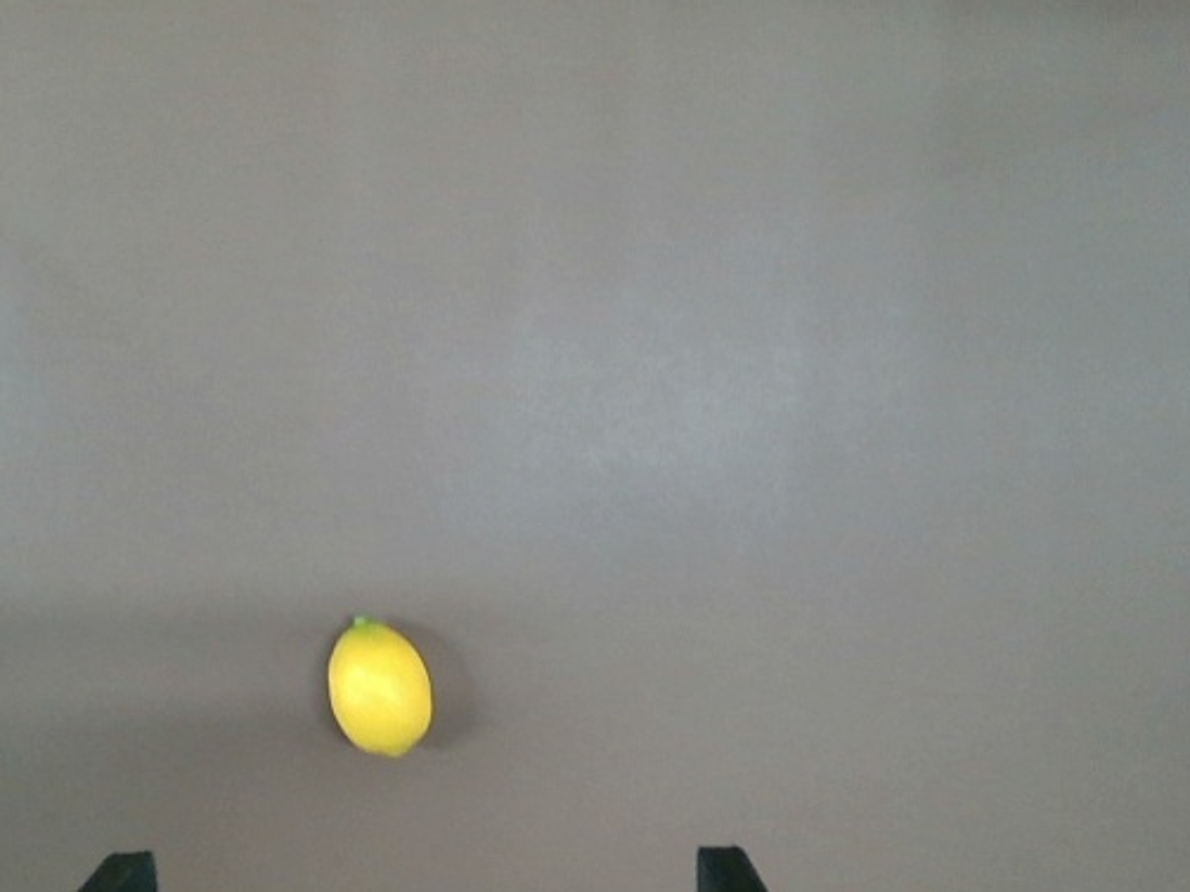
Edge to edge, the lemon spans 64 millimetres.
